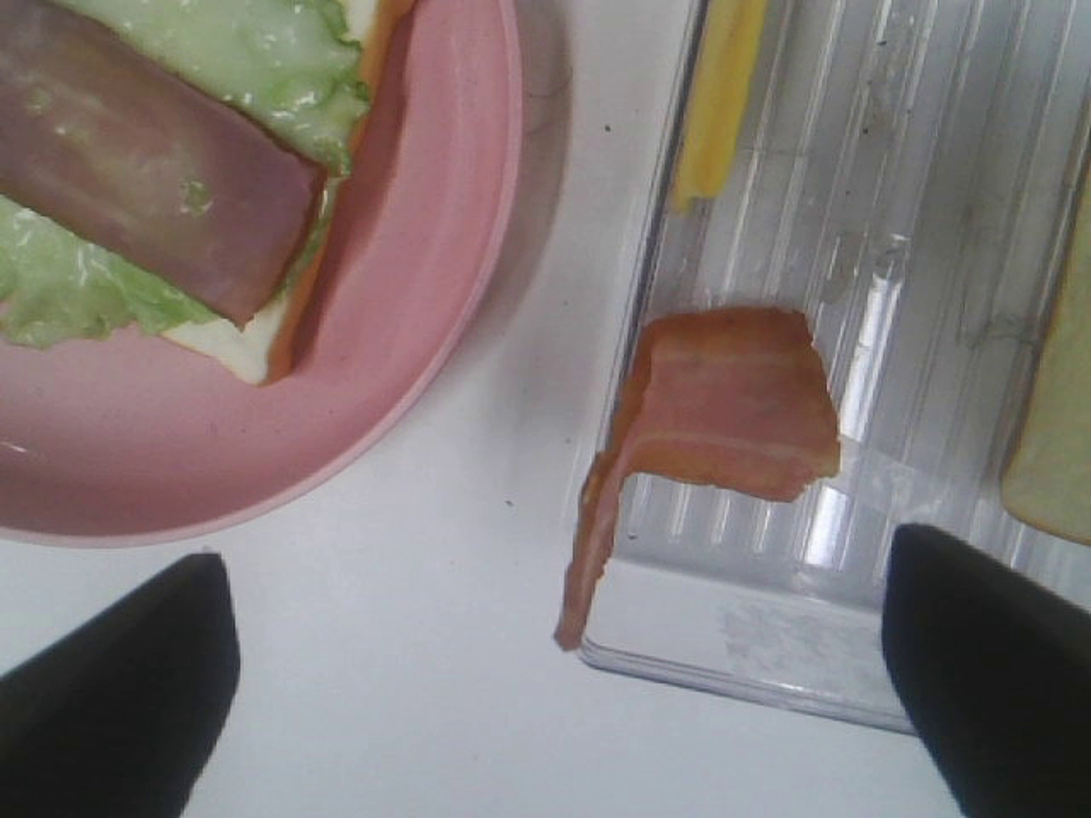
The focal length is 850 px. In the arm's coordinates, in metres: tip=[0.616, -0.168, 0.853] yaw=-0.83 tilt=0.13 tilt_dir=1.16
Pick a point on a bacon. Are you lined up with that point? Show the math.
Bacon: at (120, 152)
Going straight down, the gripper lands at: (559, 391)
Gap right in the image ≈ -0.099 m
Gap up in the image ≈ 0.061 m
Image right, in the arm's axes = (cos(yaw), sin(yaw)) = (cos(-0.83), sin(-0.83)) = (0.675, -0.738)
Image up, in the arm's axes = (-sin(yaw), cos(yaw)) = (0.738, 0.675)
Move = gap right × image right + gap up × image up = -0.099 × (0.675, -0.738) + 0.061 × (0.738, 0.675) = (-0.022, 0.114) m
New position = tip + move = (0.616, -0.168) + (-0.022, 0.114) = (0.594, -0.054) m
Distance to move = √((-0.022)² + 0.114²) = 0.116 m
Lined up (within 0.02 m)? 0.116 ≥ 0.02, so no
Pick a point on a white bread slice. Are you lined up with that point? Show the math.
White bread slice: at (256, 350)
Going straight down, the gripper lands at: (559, 391)
Gap right in the image ≈ -0.073 m
Gap up in the image ≈ 0.015 m
Image right, in the arm's axes = (cos(yaw), sin(yaw)) = (cos(-0.83), sin(-0.83)) = (0.675, -0.738)
Image up, in the arm's axes = (-sin(yaw), cos(yaw)) = (0.738, 0.675)
Move = gap right × image right + gap up × image up = -0.073 × (0.675, -0.738) + 0.015 × (0.738, 0.675) = (-0.038, 0.064) m
New position = tip + move = (0.616, -0.168) + (-0.038, 0.064) = (0.578, -0.104) m
Distance to move = √((-0.038)² + 0.064²) = 0.074 m
Lined up (within 0.02 m)? 0.074 ≥ 0.02, so no
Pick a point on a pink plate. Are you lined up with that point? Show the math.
Pink plate: at (133, 443)
Going straight down, the gripper lands at: (559, 391)
Gap right in the image ≈ -0.111 m
Gap up in the image ≈ -0.013 m
Image right, in the arm's axes = (cos(yaw), sin(yaw)) = (cos(-0.83), sin(-0.83)) = (0.675, -0.738)
Image up, in the arm's axes = (-sin(yaw), cos(yaw)) = (0.738, 0.675)
Move = gap right × image right + gap up × image up = -0.111 × (0.675, -0.738) + (-0.013) × (0.738, 0.675) = (-0.085, 0.073) m
New position = tip + move = (0.616, -0.168) + (-0.085, 0.073) = (0.531, -0.095) m
Distance to move = √((-0.085)² + 0.073²) = 0.112 m
Lined up (within 0.02 m)? 0.112 ≥ 0.02, so no
